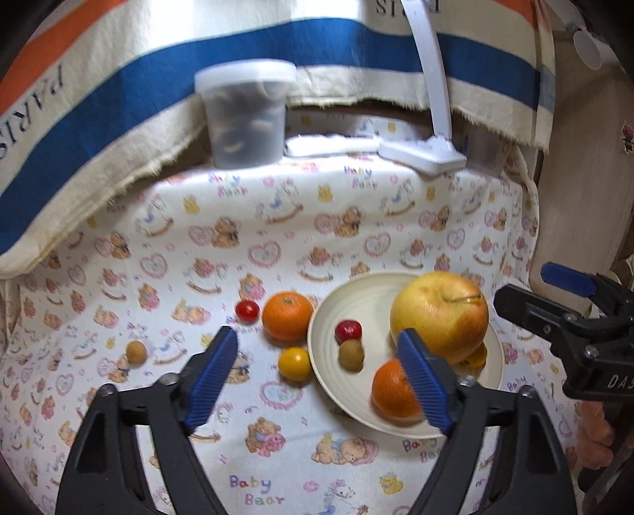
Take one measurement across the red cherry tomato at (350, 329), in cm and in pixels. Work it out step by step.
True size ≈ 2.5 cm
Opposite edges: (335, 334), (361, 327)
Size in pixels = sqrt((361 - 335)^2 + (334 - 327)^2) = 27 px
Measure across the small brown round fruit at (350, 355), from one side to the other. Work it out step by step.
True size ≈ 2.2 cm
Opposite edges: (338, 355), (364, 355)
Size in pixels = 364 - 338 = 26 px
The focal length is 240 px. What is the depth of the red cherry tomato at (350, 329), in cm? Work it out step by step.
Depth = focal length * true size / size in pixels = 240 * 2.5 / 27 = 22.2 cm
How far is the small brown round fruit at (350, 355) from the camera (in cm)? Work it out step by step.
Depth = focal length * true size / size in pixels = 240 * 2.2 / 26 = 20.3 cm
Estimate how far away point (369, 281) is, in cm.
27.7
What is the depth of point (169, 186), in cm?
19.6
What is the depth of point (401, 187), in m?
0.251
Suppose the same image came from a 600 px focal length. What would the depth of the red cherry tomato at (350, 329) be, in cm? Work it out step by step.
Depth = focal length * true size / size in pixels = 600 * 2.5 / 27 = 55.6 cm
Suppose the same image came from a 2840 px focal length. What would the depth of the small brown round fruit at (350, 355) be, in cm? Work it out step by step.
Depth = focal length * true size / size in pixels = 2840 * 2.2 / 26 = 240.3 cm
